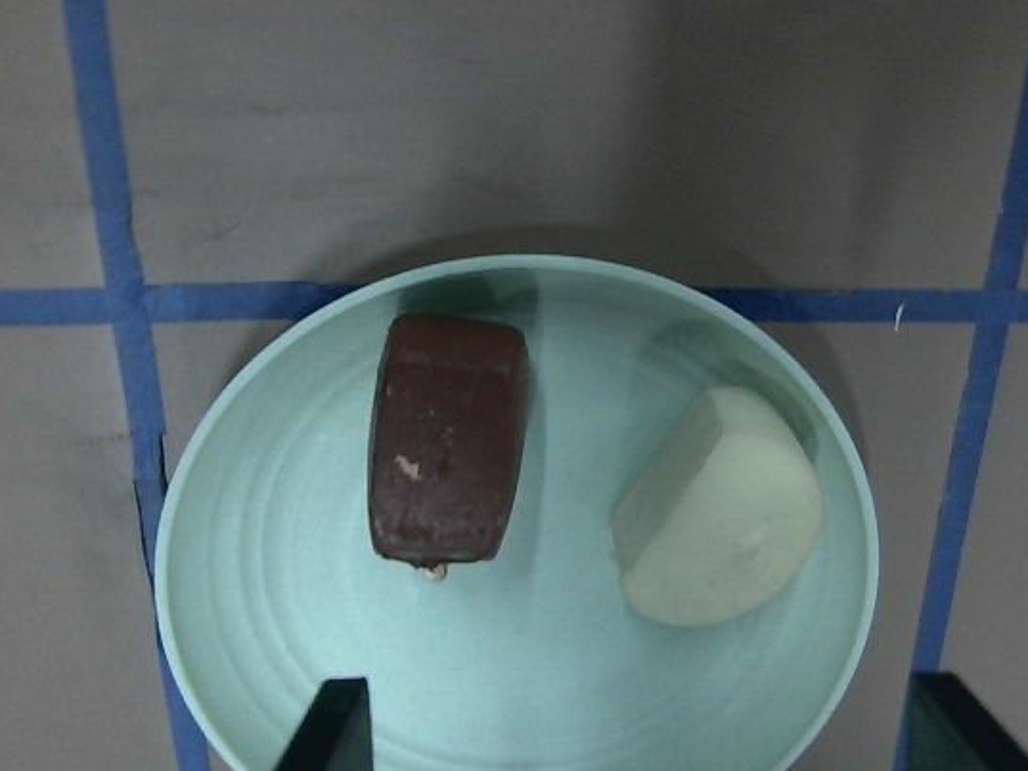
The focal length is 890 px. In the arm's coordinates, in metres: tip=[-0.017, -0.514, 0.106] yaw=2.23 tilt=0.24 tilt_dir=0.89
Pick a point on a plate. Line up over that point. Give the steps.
Plate: at (540, 710)
Where the gripper would land: (586, 462)
Offset right in the picture ~ -0.015 m
Offset up in the picture ~ -0.086 m
Picture right, in the arm's axes = (cos(yaw), sin(yaw)) = (cos(2.23), sin(2.23)) = (-0.612, 0.790)
Picture up, in the arm's axes = (-sin(yaw), cos(yaw)) = (-0.790, -0.612)
Move = offset right * picture right + offset up * picture up = -0.015 * (-0.612, 0.790) + (-0.086) * (-0.790, -0.612) = (0.077, 0.041) m
Goal = tip + move = (-0.017, -0.514) + (0.077, 0.041) = (0.060, -0.473) m
Length of the move = sqrt(0.077**2 + 0.041**2) = 0.087 m
Lined up to begin with (within 0.02 m)? 0.087 >= 0.02, so no
